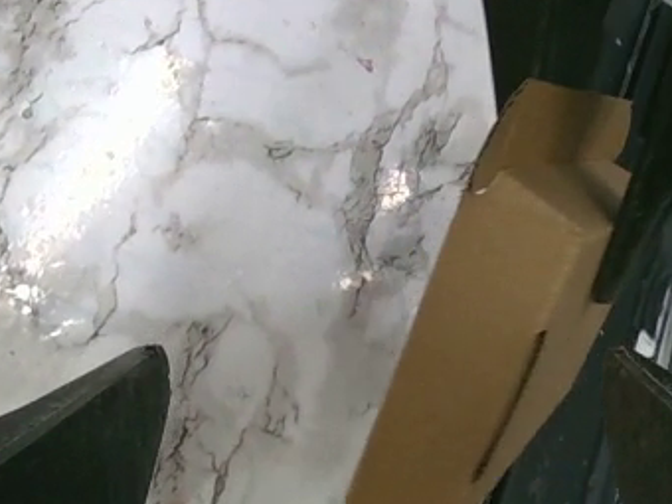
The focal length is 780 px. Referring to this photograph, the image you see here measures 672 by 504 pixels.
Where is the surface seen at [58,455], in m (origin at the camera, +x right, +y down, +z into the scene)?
(-0.037, 0.028, 0.108)

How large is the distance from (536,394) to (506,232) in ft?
0.144

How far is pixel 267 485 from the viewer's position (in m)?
0.306

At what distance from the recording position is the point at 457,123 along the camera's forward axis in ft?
1.283

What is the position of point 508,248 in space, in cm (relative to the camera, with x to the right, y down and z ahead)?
(3.6, -0.1, 15.7)

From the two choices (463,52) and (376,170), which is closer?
(376,170)

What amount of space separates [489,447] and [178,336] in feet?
0.566

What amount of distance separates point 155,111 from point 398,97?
11.8 centimetres

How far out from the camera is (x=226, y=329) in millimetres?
318

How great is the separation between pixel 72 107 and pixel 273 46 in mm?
95

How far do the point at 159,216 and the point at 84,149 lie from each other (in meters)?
0.039

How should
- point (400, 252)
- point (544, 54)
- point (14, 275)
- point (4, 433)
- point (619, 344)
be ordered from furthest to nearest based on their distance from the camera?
point (619, 344) > point (400, 252) > point (14, 275) > point (544, 54) > point (4, 433)

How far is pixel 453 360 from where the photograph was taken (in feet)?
0.543

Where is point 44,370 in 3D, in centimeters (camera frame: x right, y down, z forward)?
(-10.5, 4.3, 29.0)

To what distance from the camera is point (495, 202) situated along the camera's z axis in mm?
156

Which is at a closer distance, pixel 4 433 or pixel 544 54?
pixel 4 433

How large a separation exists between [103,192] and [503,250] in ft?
0.672

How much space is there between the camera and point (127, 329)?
30.5 centimetres

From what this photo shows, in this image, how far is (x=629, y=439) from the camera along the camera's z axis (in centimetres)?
12.5

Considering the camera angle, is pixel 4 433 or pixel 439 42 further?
pixel 439 42

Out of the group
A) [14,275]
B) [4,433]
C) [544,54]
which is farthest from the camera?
[14,275]

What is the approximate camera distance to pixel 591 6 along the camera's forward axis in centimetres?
17.1

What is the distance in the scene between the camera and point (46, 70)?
1.060 ft
